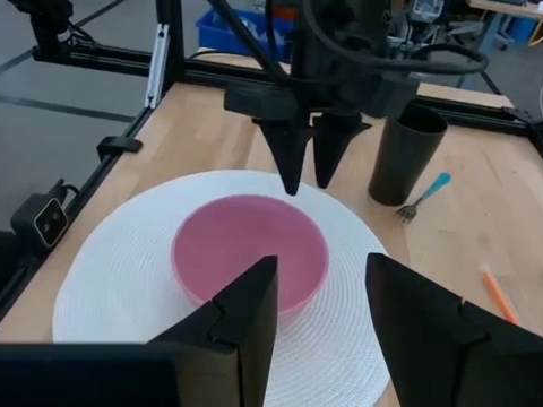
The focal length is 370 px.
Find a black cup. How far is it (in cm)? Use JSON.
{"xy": [413, 133], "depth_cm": 44.0}
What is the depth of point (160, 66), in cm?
65.1
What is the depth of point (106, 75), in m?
2.387
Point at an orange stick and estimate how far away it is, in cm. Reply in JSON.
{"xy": [499, 299], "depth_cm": 42.7}
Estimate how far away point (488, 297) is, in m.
0.430
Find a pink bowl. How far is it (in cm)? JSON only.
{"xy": [244, 227], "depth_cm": 40.2}
